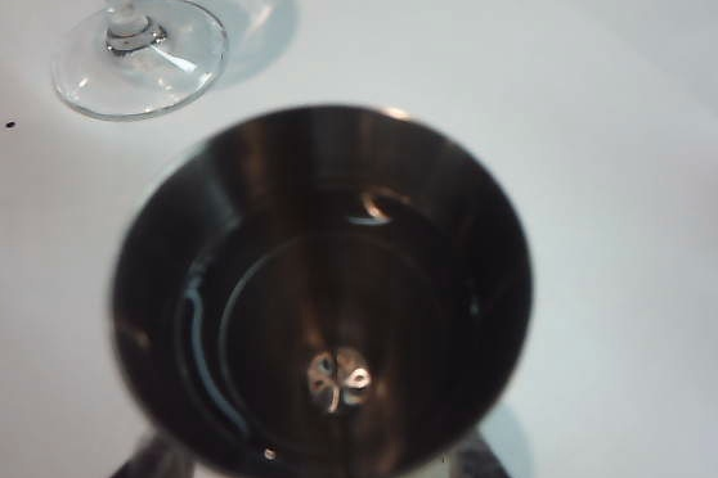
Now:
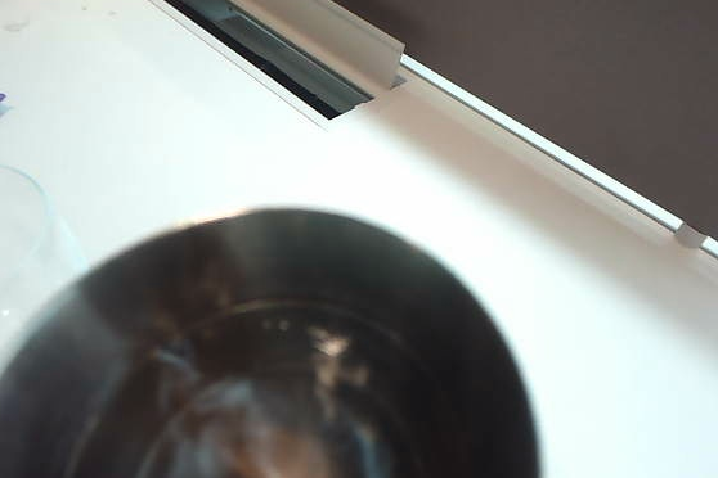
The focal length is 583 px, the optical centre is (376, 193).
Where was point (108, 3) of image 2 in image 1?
out of view
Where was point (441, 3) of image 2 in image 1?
out of view
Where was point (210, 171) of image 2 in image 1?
out of view
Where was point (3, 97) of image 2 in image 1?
out of view
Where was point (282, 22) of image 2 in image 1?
out of view
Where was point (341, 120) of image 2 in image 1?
out of view
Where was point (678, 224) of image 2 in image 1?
out of view
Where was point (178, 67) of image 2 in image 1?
out of view
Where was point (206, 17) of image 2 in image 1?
out of view
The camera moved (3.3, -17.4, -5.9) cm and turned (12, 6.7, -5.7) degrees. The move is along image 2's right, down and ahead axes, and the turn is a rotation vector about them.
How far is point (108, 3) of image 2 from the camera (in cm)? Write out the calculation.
Same point in image 1: out of view, so can't triangulate
Depth: about 67.5 cm
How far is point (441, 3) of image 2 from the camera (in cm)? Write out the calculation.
Same point in image 1: out of view, so can't triangulate
Depth: about 57.6 cm
